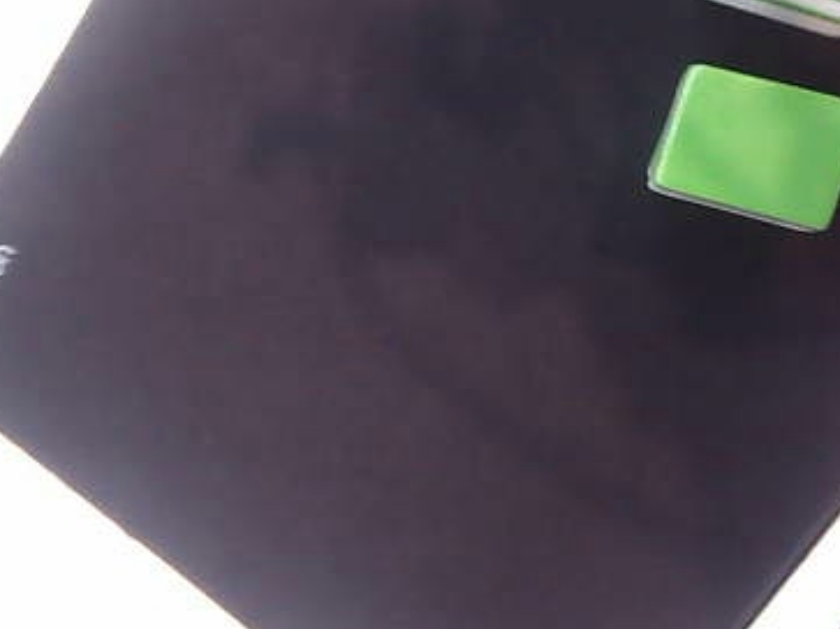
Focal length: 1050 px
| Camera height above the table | 33cm. |
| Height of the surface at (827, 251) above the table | 0cm. |
